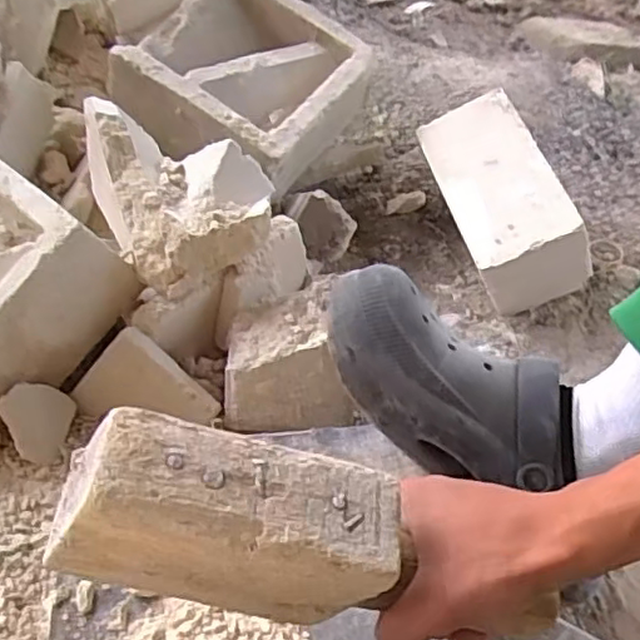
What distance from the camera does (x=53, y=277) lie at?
51.7cm

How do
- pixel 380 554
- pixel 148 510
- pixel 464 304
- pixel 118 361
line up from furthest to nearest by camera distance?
pixel 464 304 → pixel 118 361 → pixel 380 554 → pixel 148 510

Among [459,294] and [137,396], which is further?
[459,294]

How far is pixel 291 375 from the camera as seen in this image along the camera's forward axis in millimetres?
546

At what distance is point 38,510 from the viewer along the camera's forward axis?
19.71 inches

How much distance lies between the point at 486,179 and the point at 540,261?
0.097 m

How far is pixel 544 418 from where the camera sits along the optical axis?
449 millimetres

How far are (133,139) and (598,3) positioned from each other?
4.978ft

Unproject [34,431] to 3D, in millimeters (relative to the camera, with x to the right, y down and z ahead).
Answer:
(-214, 83, 525)

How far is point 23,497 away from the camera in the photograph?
0.505 m

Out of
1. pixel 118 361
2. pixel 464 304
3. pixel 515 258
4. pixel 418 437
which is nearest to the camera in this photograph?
pixel 418 437

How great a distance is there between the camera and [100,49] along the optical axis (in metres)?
0.886

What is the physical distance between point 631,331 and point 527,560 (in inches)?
7.18

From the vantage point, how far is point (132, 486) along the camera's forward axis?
0.901 feet

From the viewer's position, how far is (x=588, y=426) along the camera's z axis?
44.9 cm

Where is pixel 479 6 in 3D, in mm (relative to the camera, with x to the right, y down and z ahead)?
(370, -729, 1634)

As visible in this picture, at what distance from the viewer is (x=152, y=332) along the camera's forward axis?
0.560m

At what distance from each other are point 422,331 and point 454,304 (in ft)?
0.834

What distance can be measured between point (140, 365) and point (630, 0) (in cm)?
166.5

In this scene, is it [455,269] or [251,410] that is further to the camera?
[455,269]

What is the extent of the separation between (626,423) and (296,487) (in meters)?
0.236

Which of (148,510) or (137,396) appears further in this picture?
(137,396)

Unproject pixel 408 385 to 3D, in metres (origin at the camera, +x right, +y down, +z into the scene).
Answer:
(0.057, 0.042, 0.453)
